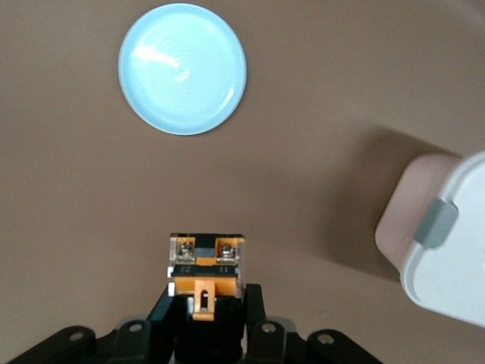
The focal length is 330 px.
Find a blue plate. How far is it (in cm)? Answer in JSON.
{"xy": [182, 64], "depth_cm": 49.2}
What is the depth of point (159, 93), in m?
0.502
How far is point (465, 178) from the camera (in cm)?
41.6
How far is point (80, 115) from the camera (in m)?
0.505
